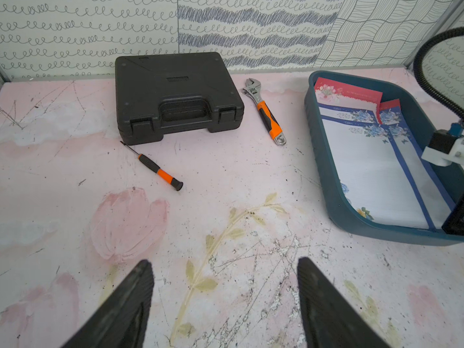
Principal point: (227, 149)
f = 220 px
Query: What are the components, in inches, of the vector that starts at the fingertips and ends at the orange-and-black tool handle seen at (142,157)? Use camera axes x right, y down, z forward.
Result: -5.6, -1.3, 11.3
